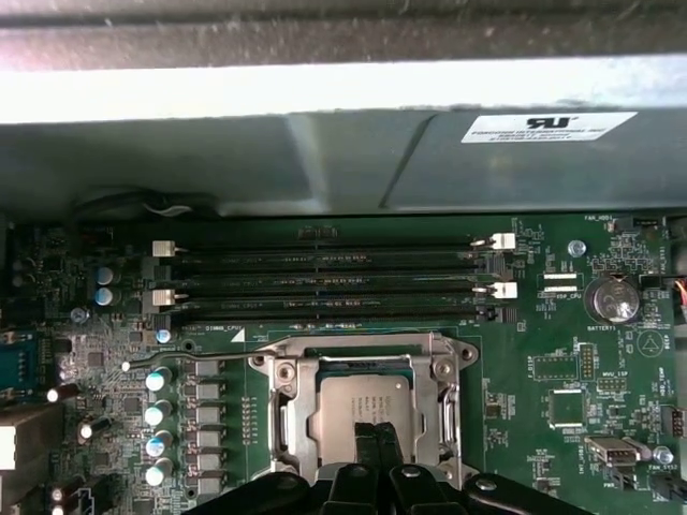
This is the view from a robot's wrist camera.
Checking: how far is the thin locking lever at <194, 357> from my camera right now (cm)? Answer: about 18.7 centimetres
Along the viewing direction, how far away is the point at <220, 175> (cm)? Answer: about 14.2 centimetres
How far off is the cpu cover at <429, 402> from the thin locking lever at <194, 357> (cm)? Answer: about 10.5 centimetres
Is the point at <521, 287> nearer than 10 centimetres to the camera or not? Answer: nope
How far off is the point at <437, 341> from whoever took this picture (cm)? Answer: about 19.0 centimetres
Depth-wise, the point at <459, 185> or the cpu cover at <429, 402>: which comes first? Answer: the point at <459, 185>
